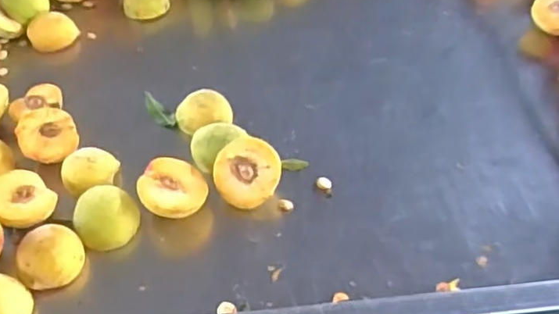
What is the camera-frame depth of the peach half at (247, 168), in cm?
54.2
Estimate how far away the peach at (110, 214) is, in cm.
53.1
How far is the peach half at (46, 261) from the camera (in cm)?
50.6
